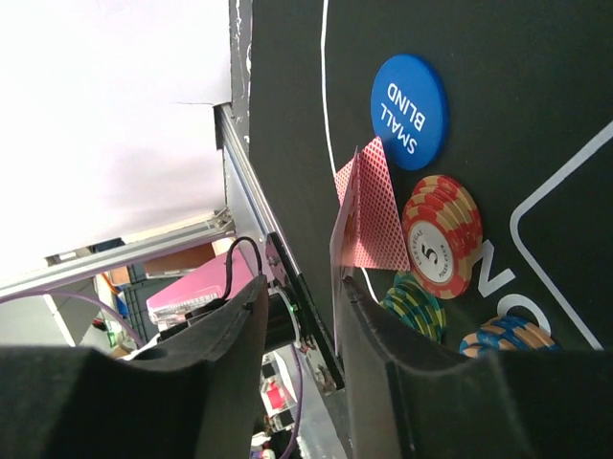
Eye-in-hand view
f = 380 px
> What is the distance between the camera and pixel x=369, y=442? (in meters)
0.086
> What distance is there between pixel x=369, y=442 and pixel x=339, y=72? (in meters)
0.185
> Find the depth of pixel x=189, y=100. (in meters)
0.510
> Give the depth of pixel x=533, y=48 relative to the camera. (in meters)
0.107
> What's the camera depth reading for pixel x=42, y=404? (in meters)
0.030
